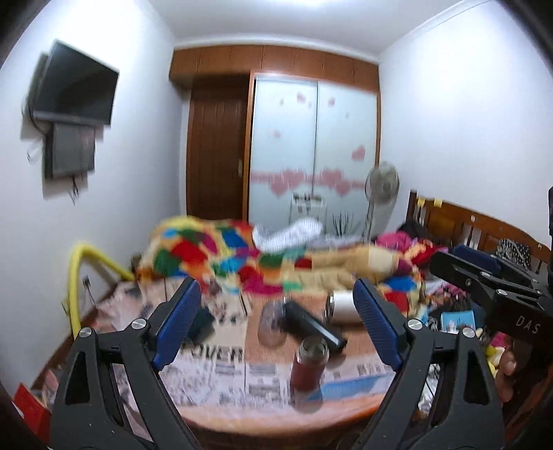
In terms of distance to the camera, which is greater: the spot at (432, 228) or the spot at (410, 139)?
A. the spot at (432, 228)
B. the spot at (410, 139)
Answer: B
Work out which of the spot at (259, 83) and the spot at (452, 208) is closer to the camera.
A. the spot at (259, 83)
B. the spot at (452, 208)
Answer: B
The spot at (365, 296) is how far from the camera?
A. 54 cm
B. 30 cm
C. 10 cm
D. 17 cm
Answer: C
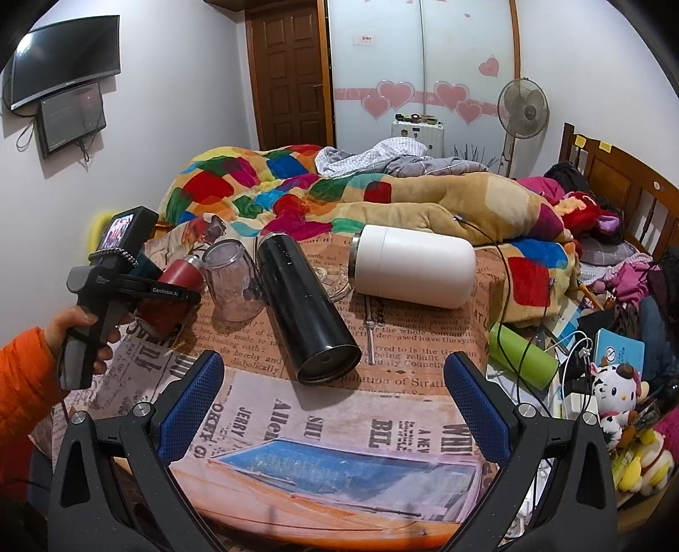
In terms of distance to the camera, which is greater: the spot at (122, 203) or the spot at (267, 369)?
A. the spot at (267, 369)
B. the spot at (122, 203)
Answer: B
Work out which of the spot at (141, 134) and the spot at (362, 324) is closer to the camera.
A. the spot at (362, 324)
B. the spot at (141, 134)
Answer: A
The spot at (236, 122) is how far from the camera?
A. 225 cm
B. 369 cm
Answer: A
